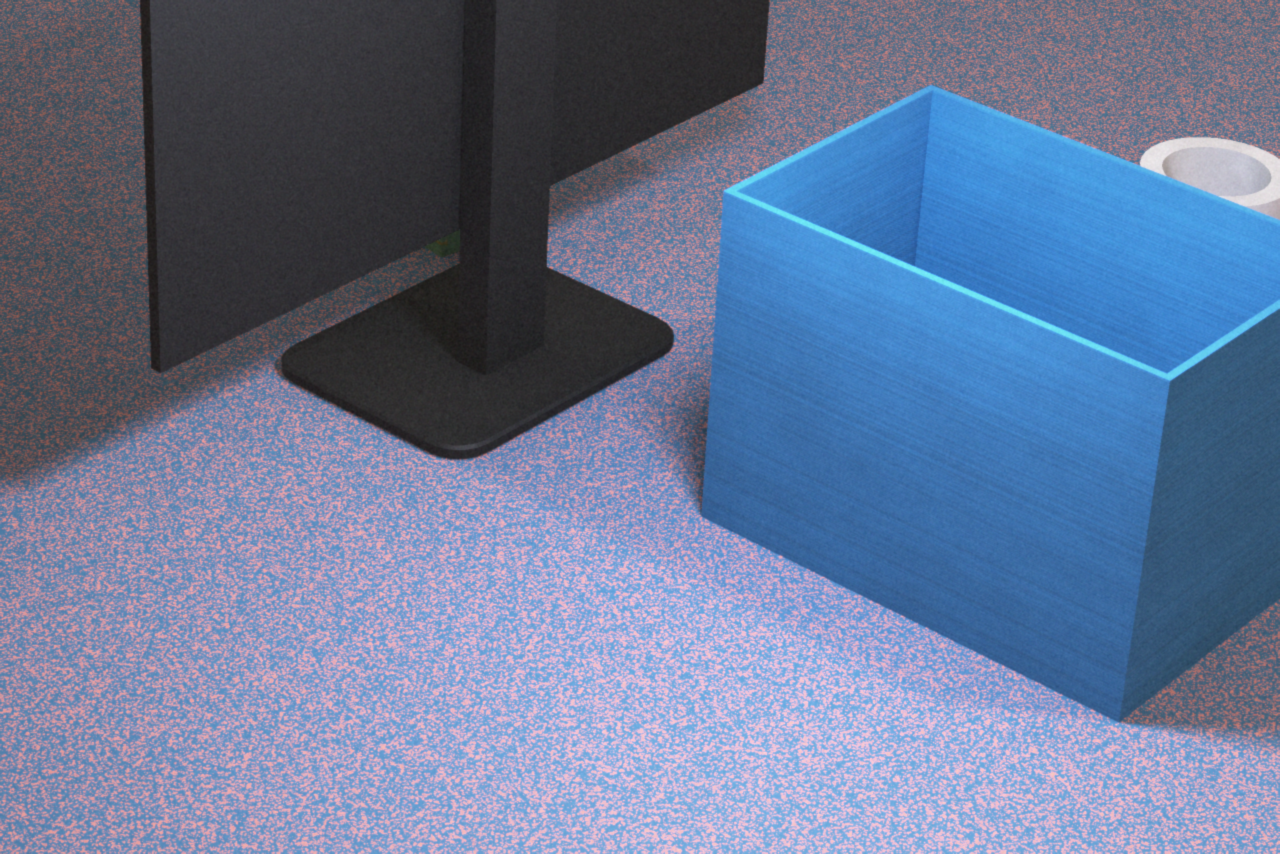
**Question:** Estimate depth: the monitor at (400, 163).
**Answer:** Around 2.1 metres

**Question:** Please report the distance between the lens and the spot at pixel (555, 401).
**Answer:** Around 2.1 metres

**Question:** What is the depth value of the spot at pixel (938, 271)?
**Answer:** Around 2.1 metres

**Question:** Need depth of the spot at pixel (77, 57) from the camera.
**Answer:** Around 2.5 metres

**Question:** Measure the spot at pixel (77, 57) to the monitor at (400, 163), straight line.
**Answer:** Around 0.6 metres

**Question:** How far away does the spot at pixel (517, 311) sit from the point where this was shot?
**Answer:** Around 2.2 metres

